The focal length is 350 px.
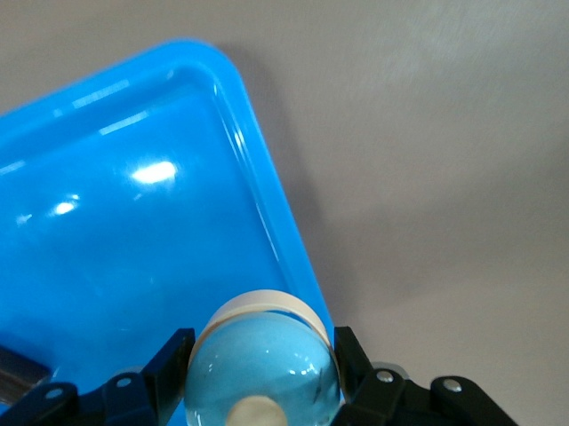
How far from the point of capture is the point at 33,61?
0.232 m

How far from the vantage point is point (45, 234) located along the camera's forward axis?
256 mm

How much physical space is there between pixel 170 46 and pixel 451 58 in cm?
17.0

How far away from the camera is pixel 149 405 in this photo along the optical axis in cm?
9.5

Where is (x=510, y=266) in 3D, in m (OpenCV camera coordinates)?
(0.158, 0.037, 0.241)

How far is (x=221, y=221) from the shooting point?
9.68 inches

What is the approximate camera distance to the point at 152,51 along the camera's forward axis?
0.630 ft

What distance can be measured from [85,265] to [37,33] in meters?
0.164

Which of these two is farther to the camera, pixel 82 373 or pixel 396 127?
pixel 82 373

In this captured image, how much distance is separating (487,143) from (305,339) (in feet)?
0.604

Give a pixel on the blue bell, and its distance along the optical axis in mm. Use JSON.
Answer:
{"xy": [261, 355], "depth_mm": 117}

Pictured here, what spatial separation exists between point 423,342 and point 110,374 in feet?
0.832

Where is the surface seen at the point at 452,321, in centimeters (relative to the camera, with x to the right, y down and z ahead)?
(12.3, 8.0, 25.3)

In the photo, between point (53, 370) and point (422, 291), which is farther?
point (53, 370)

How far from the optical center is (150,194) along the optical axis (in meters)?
0.245

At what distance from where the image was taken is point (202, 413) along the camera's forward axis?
4.60 inches

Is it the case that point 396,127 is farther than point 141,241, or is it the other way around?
point 141,241

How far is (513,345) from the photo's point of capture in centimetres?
25.4
